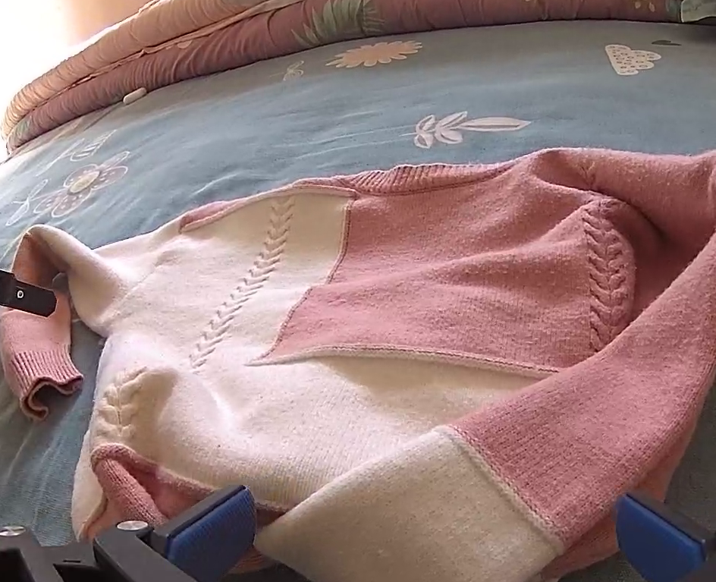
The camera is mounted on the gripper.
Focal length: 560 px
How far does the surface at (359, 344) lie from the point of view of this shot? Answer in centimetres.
It's 25.3cm away.
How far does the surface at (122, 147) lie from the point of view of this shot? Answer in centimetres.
It's 82.3cm away.
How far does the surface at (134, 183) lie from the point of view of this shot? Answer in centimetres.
It's 66.1cm away.
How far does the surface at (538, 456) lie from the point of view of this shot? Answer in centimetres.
It's 16.7cm away.
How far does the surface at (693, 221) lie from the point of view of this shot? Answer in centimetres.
It's 25.0cm away.
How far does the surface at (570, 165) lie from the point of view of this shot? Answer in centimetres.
It's 32.8cm away.
